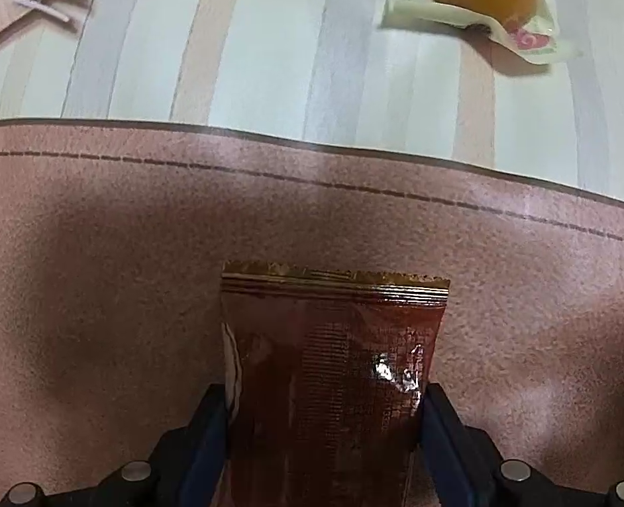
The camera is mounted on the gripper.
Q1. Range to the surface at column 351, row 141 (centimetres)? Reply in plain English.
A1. I'd say 12.8 centimetres.

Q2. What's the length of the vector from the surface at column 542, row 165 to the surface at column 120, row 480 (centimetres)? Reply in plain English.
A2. Around 15.4 centimetres, point to point.

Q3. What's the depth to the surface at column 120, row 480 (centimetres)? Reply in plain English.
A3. Roughly 6.5 centimetres from the viewpoint.

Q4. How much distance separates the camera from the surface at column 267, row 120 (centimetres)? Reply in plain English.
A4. 12.8 centimetres, roughly.

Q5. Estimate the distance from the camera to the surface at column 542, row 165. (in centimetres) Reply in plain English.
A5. The camera is 12.4 centimetres from the surface at column 542, row 165.

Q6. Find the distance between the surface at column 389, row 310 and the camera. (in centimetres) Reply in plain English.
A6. The depth is 9.7 centimetres.

